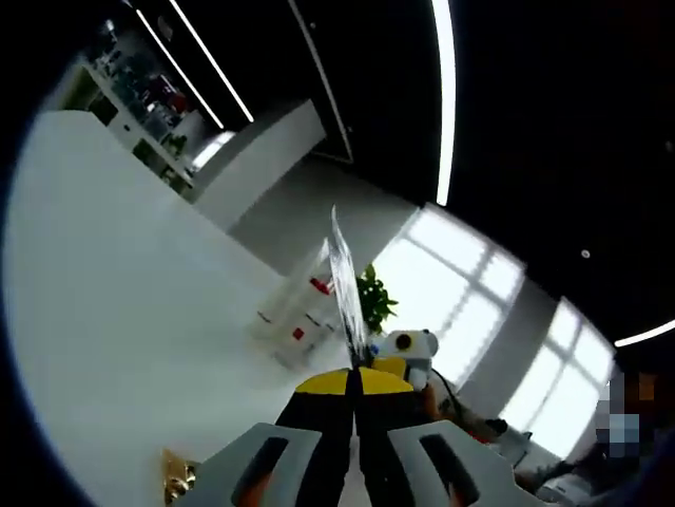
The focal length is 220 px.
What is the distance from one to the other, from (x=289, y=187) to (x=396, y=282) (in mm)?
2395

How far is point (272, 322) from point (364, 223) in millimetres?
2759

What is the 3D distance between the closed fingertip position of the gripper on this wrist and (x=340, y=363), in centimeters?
48.5

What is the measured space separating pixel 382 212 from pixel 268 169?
5.384 feet

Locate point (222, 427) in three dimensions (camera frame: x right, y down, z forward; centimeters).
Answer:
(-9.3, 11.7, 11.2)

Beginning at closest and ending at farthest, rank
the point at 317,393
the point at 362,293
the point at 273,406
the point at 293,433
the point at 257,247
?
the point at 293,433 < the point at 317,393 < the point at 273,406 < the point at 362,293 < the point at 257,247

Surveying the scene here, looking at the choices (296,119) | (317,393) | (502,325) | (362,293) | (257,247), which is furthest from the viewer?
(257,247)

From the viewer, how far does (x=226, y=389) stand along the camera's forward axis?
6.17 inches

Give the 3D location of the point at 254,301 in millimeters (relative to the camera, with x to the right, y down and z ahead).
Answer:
(-214, 79, 473)

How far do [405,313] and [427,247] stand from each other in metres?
0.878

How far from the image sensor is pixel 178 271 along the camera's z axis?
26.4 cm

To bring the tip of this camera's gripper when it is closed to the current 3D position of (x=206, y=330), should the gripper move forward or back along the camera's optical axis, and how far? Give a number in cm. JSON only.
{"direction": "forward", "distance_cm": 9.0}

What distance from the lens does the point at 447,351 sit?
86.50 inches

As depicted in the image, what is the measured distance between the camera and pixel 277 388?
0.231 meters

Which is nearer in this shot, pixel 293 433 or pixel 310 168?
pixel 293 433

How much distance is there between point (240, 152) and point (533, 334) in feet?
13.422

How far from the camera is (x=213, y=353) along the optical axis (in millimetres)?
189

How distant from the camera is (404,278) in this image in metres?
2.636

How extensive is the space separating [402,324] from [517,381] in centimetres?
163.5

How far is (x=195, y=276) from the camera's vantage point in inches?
12.19

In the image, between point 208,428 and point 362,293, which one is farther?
point 362,293

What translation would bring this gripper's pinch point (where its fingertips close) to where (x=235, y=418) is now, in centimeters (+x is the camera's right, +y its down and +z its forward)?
(-8.9, 7.2, 0.8)

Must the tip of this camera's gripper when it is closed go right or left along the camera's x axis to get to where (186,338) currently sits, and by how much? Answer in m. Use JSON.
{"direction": "left", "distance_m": 0.157}

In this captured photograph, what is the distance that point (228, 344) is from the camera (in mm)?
230

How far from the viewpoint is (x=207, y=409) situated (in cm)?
11.7

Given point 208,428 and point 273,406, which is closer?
point 208,428

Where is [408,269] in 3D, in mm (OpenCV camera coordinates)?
(728, 38, 2662)
